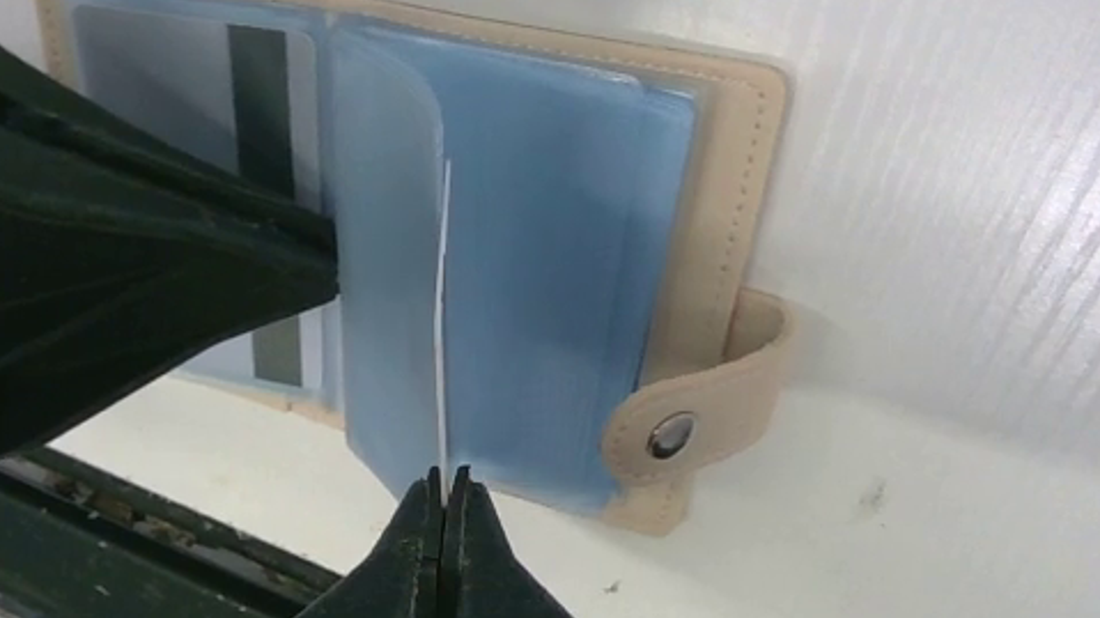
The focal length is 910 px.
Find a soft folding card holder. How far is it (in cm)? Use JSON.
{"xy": [540, 196], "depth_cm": 17.0}
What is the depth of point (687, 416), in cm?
14.9
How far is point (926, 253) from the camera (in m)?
0.155
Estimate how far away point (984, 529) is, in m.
0.175
